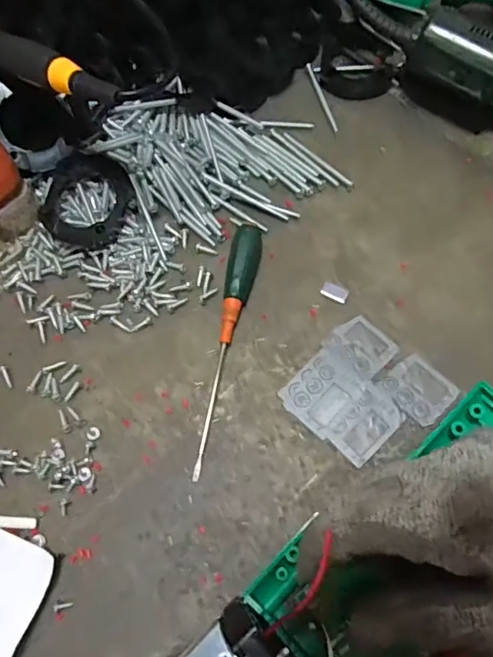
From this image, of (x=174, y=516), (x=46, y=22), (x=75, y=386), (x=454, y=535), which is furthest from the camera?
(x=46, y=22)

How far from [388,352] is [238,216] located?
0.126m

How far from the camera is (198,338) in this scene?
1.002ft

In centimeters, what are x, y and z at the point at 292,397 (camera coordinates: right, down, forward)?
(2.5, 3.8, 28.8)

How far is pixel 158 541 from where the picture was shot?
263 mm

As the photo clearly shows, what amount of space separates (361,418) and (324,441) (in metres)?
0.023

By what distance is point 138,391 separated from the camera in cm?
29.5

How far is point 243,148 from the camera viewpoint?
13.70 inches

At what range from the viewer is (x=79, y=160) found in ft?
1.068

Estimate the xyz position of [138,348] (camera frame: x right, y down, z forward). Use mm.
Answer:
(-62, 12, 306)

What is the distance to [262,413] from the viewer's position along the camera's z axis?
28.7 centimetres

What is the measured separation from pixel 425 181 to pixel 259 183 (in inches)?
4.15

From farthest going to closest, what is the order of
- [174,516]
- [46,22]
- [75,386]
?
[46,22] → [75,386] → [174,516]

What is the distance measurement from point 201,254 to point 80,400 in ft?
0.370

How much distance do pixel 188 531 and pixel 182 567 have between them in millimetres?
17

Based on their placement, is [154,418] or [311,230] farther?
[311,230]

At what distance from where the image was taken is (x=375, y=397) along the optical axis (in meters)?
0.286

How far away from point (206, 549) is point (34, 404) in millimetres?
123

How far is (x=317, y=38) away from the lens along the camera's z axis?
0.379 m

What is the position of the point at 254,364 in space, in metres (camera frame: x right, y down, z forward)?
(0.004, 0.020, 0.298)

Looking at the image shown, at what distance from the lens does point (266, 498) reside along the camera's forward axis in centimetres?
27.0

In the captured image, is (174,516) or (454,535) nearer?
(454,535)

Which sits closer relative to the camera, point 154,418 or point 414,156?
point 154,418
